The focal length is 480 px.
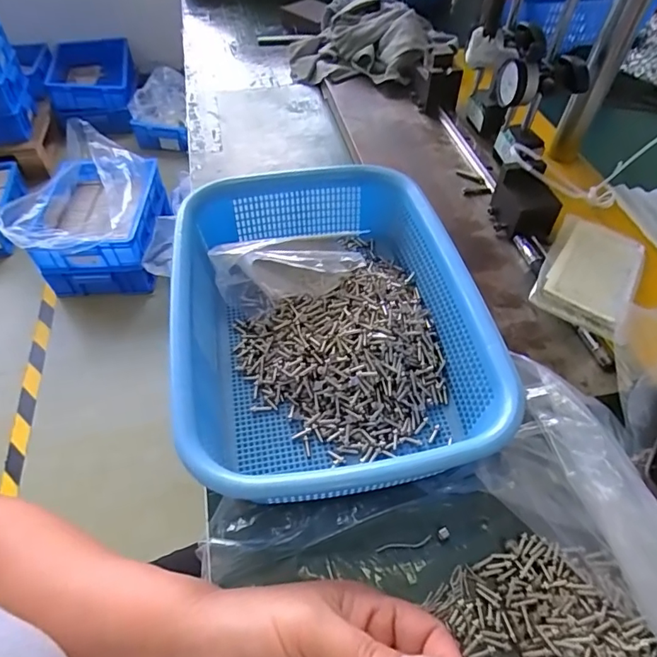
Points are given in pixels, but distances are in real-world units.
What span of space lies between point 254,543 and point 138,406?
1.057 metres

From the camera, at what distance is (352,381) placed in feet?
1.145

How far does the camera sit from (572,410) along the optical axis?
0.281 metres

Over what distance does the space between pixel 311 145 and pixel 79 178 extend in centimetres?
135.1

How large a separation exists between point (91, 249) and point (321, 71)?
988mm

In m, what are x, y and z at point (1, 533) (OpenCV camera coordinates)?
(-0.213, 0.134, 0.315)

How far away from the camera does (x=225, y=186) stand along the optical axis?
435mm

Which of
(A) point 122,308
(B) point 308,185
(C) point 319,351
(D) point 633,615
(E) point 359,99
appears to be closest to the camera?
(D) point 633,615

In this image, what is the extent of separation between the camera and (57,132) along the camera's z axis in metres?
2.218

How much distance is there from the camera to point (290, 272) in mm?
401

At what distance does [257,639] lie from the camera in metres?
0.219

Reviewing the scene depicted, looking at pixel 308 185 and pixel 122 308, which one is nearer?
pixel 308 185

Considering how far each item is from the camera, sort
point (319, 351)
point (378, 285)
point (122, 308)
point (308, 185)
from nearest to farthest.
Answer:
1. point (319, 351)
2. point (378, 285)
3. point (308, 185)
4. point (122, 308)

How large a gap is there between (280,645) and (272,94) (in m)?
0.681

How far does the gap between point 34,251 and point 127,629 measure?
141.4 centimetres

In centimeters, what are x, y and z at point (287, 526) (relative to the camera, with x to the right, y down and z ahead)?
(-2.6, 12.5, 30.5)

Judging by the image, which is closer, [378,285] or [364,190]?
[378,285]

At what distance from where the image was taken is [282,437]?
349mm

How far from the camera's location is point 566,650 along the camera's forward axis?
0.256 metres

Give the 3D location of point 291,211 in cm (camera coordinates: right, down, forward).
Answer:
(-3.5, -11.2, 46.1)

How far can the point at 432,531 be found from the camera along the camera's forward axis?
0.303 metres

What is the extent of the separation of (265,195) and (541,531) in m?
0.346
